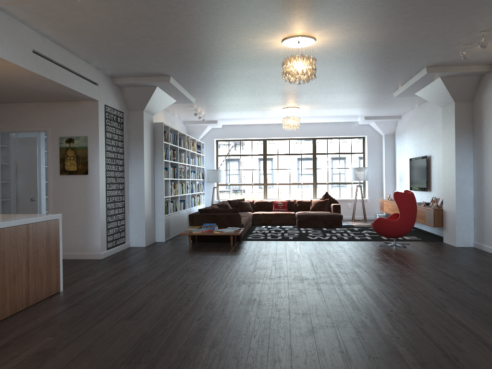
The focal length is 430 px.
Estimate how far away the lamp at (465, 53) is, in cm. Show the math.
Endpoints: (463, 45), (467, 60)
True size ≈ 21.3 cm
Apparent size = √((467 − 463)² + (60 − 45)²) = 16 px
Depth = focal length × true size ÷ apparent size = 430 × 21.3 ÷ 16 = 572.4 cm
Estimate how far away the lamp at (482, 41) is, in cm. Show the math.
Endpoints: (479, 32), (483, 48)
True size ≈ 20.8 cm
Apparent size = √((483 − 479)² + (48 − 32)²) = 16 px
Depth = focal length × true size ÷ apparent size = 430 × 20.8 ÷ 16 = 559.0 cm
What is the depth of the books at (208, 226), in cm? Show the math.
Endpoints: (201, 226), (218, 226)
True size ≈ 33.0 cm
Apparent size = 218 − 201 = 17 px
Depth = focal length × true size ÷ apparent size = 430 × 33.0 ÷ 17 = 834.7 cm
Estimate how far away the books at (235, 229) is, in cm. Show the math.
Endpoints: (226, 228), (243, 229)
True size ≈ 33.8 cm
Apparent size = √((243 − 226)² + (229 − 228)²) = 17 px
Depth = focal length × true size ÷ apparent size = 430 × 33.8 ÷ 17 = 854.9 cm
